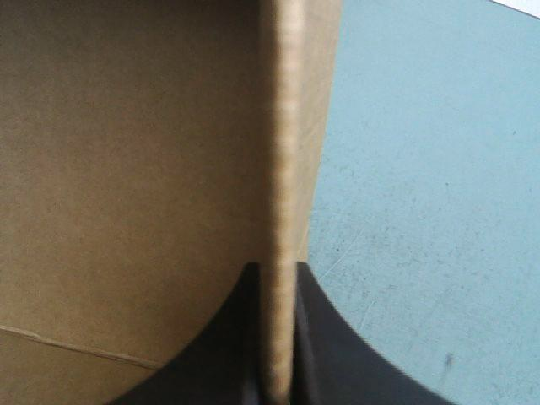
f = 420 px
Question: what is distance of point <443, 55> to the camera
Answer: Approximately 42 cm.

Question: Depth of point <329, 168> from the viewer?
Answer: Approximately 38 cm.

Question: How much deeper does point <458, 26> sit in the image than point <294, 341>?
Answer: Approximately 35 cm.

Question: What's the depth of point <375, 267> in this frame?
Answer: Approximately 36 cm.

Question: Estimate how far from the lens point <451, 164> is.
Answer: Approximately 39 cm.

